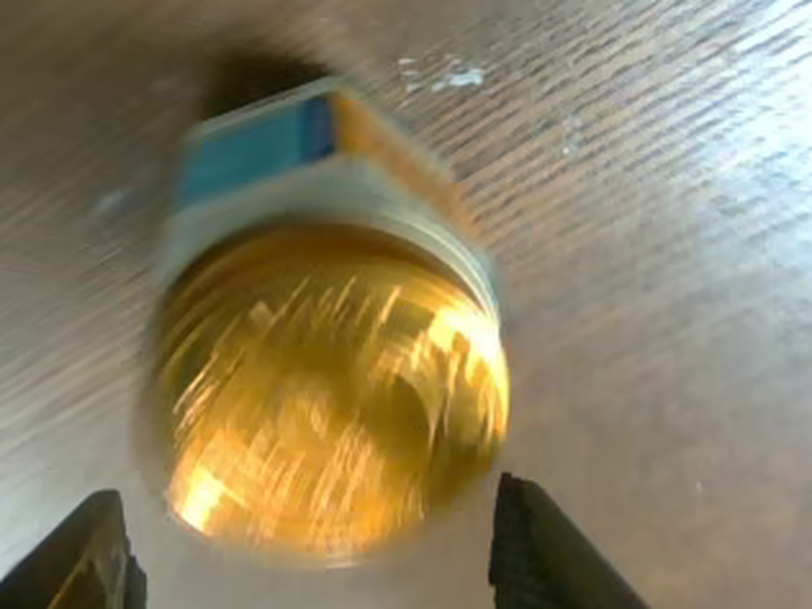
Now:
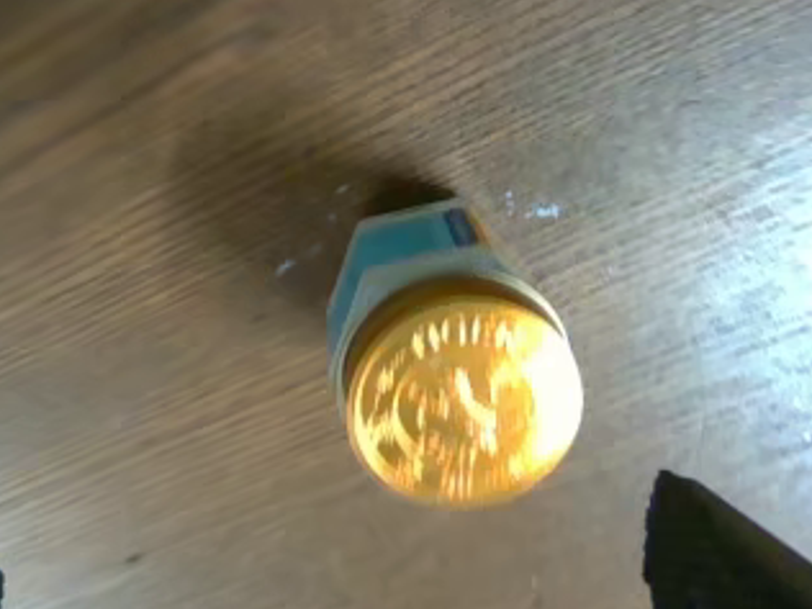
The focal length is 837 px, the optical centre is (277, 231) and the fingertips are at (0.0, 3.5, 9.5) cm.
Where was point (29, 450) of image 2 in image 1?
out of view
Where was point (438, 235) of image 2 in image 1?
[285, 144]
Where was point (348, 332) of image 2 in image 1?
[152, 316]
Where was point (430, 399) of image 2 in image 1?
[267, 420]
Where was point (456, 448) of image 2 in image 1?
[313, 484]
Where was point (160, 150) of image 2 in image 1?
out of view
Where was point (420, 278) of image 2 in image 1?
[242, 227]
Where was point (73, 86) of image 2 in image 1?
out of view
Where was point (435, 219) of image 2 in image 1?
[289, 116]
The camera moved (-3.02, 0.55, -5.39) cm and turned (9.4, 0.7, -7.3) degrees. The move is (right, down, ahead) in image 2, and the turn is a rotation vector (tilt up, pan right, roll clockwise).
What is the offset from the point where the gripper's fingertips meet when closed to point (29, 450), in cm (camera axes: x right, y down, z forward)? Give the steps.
Same point in image 1: out of view, so can't triangulate
Estimated depth ≈ 20.3 cm
Right of the camera = (x − centre x) × depth ÷ focal length = (29 − 277) × 20.3 ÷ 837 = -6.0 cm
Down from the camera = (y − centre y) × depth ÷ focal length = (450 − 231) × 20.3 ÷ 837 = 5.3 cm
Offset = (right, down, depth) − fingertips = (-6.0, 5.3, 20.3) − (0.0, 3.5, 9.5) = (-6.0, 1.8, 10.8) cm
Between the fingers? no
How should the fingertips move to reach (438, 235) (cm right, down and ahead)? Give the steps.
Same point in image 1: (285, 144)
Lens distortion: small
With the camera's turn undone = (285, 144) rotated by (-9.4, -0.7, 7.3) degrees = (277, 282)
Disparity in x = 277 − 438 = -161 px
Pixels from centre = 277 − 277 = 0 px
Depth = (focal length × move right − pixels from centre × move ahead) ÷ disparity = (837 × (-3.02) − 0 × (-5.39)) ÷ (-161) = (-2527.74 − 0) ÷ (-161) = -2527.74 ÷ (-161) = 15.7 cm
Right of the camera = (x − centre x) × depth ÷ focal length = (438 − 277) × 15.7 ÷ 837 = 3.0 cm
Down from the camera = (y − centre y) × depth ÷ focal length = (235 − 231) × 15.7 ÷ 837 = 0.1 cm
Offset = (right, down, depth) − fingertips = (3.0, 0.1, 15.7) − (0.0, 3.5, 9.5) = (3.0, -3.4, 6.2) cm
Between the fingers? no
